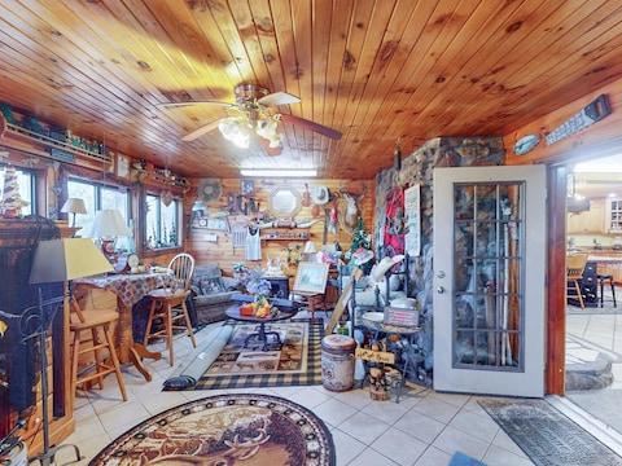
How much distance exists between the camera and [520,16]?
1.20 meters

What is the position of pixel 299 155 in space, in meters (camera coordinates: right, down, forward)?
(-0.13, -0.99, 3.81)

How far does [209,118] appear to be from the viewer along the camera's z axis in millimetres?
2490

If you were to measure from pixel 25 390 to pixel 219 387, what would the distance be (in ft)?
4.39

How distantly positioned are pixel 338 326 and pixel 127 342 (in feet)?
7.52

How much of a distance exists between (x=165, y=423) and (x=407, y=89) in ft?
9.70

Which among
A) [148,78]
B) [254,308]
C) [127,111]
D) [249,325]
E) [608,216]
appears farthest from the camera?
[608,216]

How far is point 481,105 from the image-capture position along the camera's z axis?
2.10 m

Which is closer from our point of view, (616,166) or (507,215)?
(507,215)

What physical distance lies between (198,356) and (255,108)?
279cm

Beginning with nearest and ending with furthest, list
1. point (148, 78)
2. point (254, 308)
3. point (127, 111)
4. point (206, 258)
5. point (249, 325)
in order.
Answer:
point (148, 78), point (127, 111), point (254, 308), point (249, 325), point (206, 258)

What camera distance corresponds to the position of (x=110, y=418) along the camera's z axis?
2.37 metres

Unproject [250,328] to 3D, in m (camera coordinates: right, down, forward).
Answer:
(-0.89, 1.42, 4.47)

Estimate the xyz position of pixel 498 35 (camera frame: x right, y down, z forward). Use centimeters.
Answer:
(87, -91, 134)

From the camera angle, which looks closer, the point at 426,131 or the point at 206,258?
the point at 426,131

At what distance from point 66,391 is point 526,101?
391cm

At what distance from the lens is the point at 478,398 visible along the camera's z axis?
2536mm

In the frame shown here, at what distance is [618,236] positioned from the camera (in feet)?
24.5

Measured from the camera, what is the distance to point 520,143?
2.51 meters

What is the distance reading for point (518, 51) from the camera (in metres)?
1.44

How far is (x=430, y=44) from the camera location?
4.66 ft

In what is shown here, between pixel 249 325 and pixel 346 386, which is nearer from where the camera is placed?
pixel 346 386

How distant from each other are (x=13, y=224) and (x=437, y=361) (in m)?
3.29
